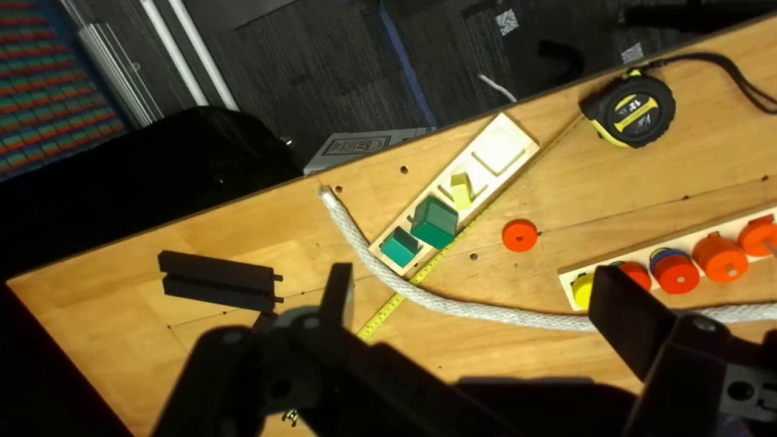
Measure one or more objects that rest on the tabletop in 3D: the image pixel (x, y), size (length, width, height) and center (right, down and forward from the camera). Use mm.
- orange wooden disc: [722, 260], [36, 33, 42], [329, 37, 445] mm
- black plastic part: [237, 284], [165, 62, 17], [-222, 82, 590] mm

